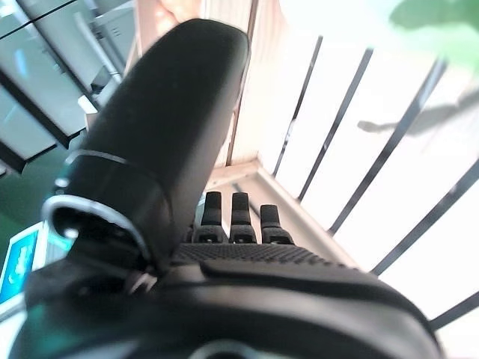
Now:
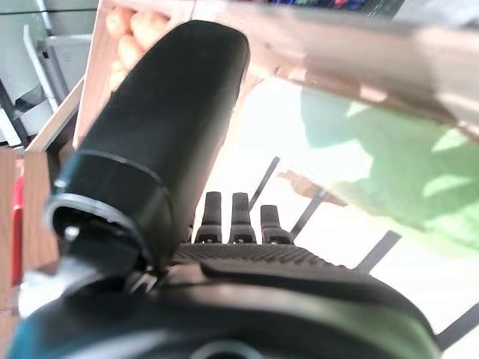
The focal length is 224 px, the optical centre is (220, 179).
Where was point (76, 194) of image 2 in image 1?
on the gripper
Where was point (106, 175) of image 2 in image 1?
on the gripper
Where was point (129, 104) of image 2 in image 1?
on the gripper
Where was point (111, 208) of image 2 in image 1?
on the gripper
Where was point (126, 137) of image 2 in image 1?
on the gripper
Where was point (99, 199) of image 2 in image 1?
on the gripper
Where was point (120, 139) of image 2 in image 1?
on the gripper
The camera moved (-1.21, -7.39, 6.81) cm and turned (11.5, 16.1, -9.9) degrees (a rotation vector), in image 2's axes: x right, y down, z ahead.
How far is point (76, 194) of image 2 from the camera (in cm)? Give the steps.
In image 1: it moves with the camera, so can't triangulate
Estimated depth ~ 4.5 cm
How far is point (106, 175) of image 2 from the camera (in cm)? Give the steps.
In image 1: it moves with the camera, so can't triangulate
Estimated depth ~ 4.8 cm
